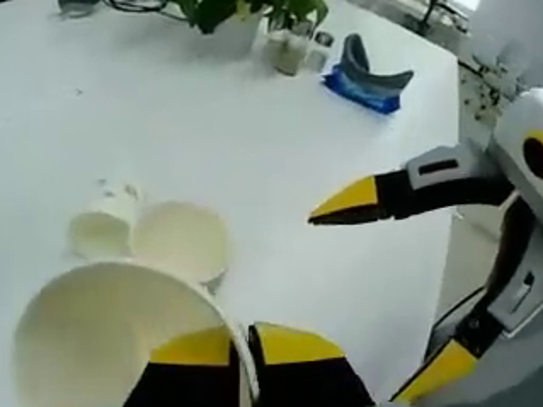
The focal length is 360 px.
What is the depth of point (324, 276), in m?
0.384
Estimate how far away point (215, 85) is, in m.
0.668
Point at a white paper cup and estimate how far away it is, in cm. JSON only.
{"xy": [181, 237], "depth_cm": 25.3}
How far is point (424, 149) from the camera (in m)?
0.682
